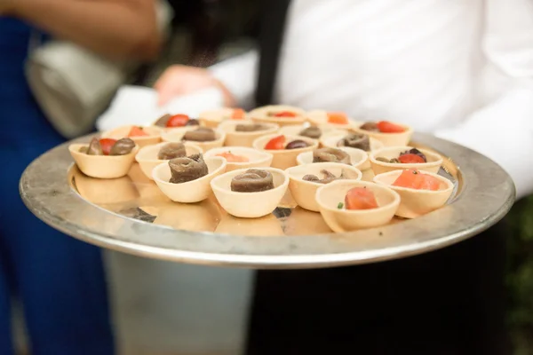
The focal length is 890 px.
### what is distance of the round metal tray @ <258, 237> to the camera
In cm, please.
Approximately 54.3 centimetres.

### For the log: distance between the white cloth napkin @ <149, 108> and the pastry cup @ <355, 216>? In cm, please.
Approximately 38.9 centimetres.

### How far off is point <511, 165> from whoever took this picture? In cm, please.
Approximately 70.5 centimetres.

